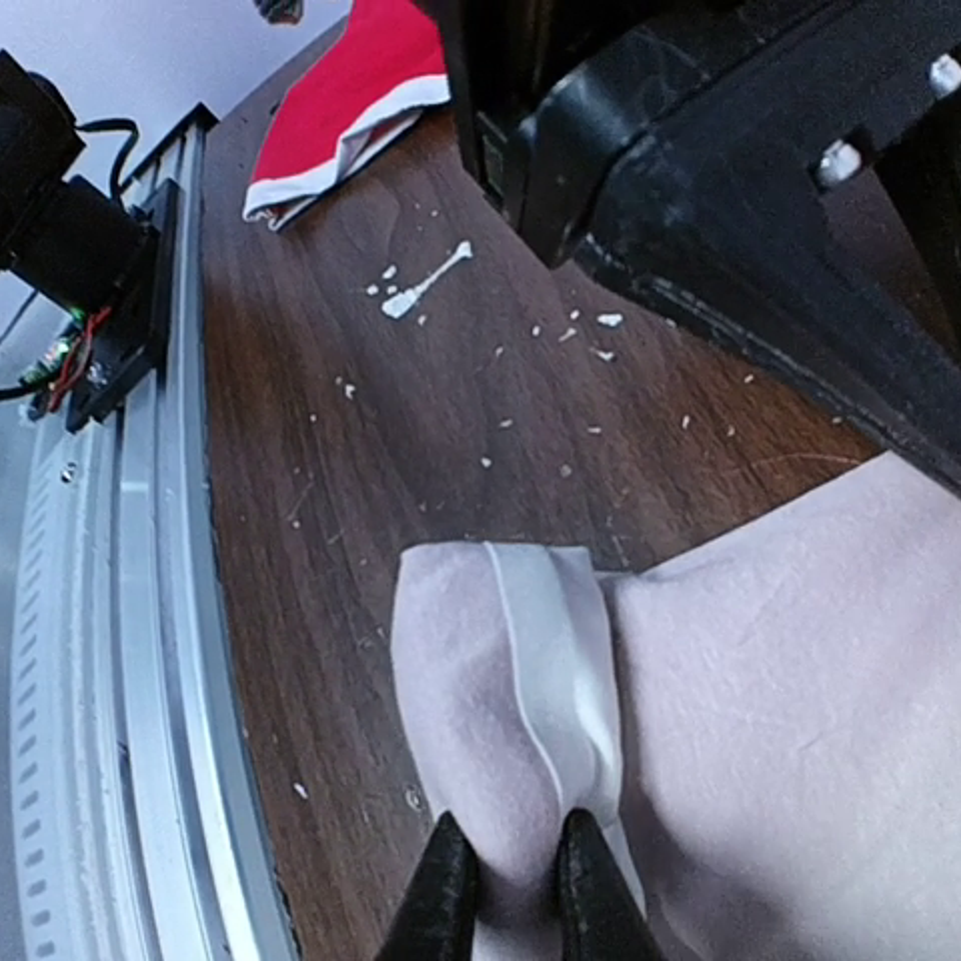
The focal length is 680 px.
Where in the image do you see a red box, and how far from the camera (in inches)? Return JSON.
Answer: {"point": null, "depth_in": null}
In this image, how far are the gripper's fingertips from the cloth at pixel (541,701) in inches? Return JSON.
Answer: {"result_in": 0.9}
